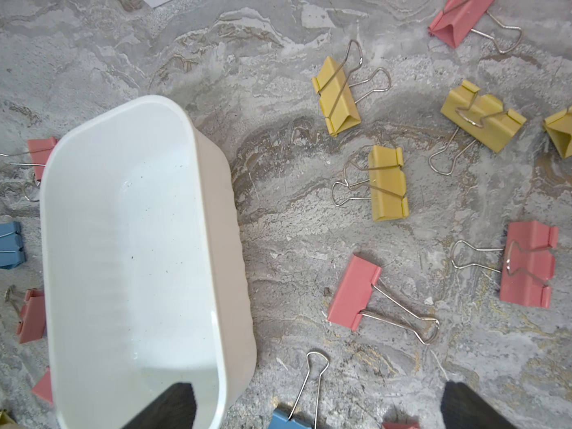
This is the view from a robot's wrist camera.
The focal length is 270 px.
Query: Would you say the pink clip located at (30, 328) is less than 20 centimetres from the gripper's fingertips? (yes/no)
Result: no
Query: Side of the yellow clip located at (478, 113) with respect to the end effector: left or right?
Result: right
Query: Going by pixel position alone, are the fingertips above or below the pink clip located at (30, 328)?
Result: below
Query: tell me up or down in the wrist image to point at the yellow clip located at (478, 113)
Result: up
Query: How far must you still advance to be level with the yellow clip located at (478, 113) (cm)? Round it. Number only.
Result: 14
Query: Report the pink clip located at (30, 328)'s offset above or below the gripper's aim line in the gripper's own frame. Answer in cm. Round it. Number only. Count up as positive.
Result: -13
